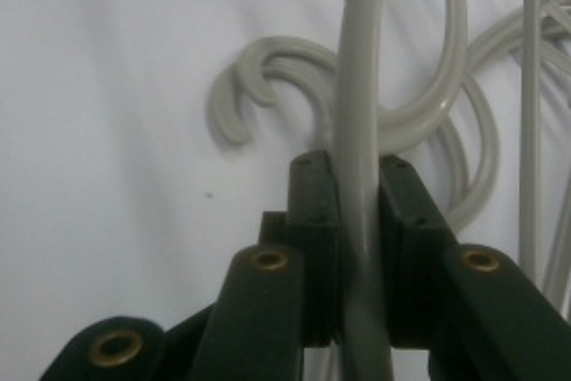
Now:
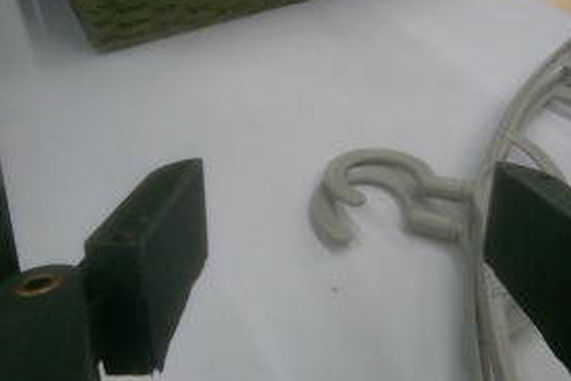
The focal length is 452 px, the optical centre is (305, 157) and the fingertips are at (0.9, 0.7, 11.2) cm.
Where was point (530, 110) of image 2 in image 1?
[495, 52]
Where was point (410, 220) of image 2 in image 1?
[320, 137]
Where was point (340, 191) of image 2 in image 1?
[250, 85]
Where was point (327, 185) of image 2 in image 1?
[238, 72]
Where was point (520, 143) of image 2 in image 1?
[468, 88]
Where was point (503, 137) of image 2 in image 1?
[455, 75]
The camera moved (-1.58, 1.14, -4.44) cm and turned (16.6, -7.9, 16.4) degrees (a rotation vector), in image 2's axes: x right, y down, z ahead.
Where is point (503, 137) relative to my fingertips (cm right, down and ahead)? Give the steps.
Match in image 1: (455, 75)
Lens distortion: small
With the camera's turn undone = (455, 75) rotated by (-16.6, 7.9, -16.4) degrees = (511, 155)
Shift in y = 155 - 137 = 18 px
Pixels from centre = 155 - 157 = -2 px
Depth = (focal length * move down - pixels from centre * move ahead) / shift = (452 * 1.14 - (-2) * (-4.44)) / 18 = (515.28 - 8.88) / 18 = 506.4 / 18 = 28.1 cm
Right of the camera = (x - centre x) * depth / focal length = (503 - 305) * 28.1 / 452 = 12.3 cm
Down from the camera = (y - centre y) * depth / focal length = (137 - 157) * 28.1 / 452 = -1.2 cm
From the fingertips = (right, down, depth) - fingertips = (12.3, -1.2, 28.1) - (0.9, 0.7, 11.2) = (11.4, -1.9, 16.9) cm
Would closing now pinch that exact spot? no
